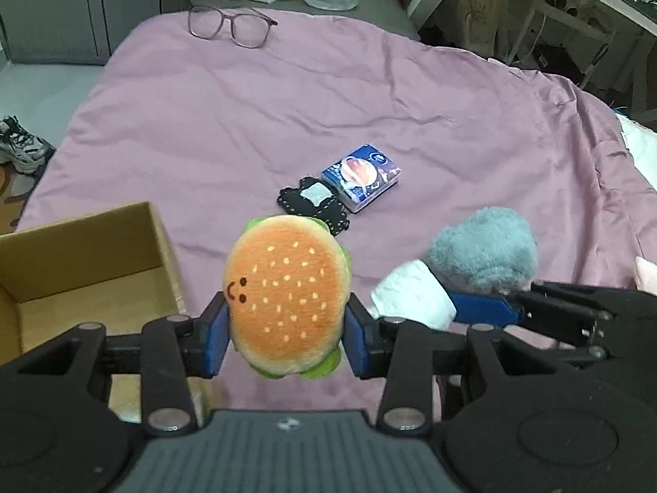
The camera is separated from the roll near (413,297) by 19 centimeters.
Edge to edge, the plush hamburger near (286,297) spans 4 centimeters.
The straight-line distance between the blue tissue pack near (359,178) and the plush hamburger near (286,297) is 29 centimeters.
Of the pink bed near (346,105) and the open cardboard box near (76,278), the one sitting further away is the pink bed.
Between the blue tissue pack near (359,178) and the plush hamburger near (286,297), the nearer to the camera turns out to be the plush hamburger.
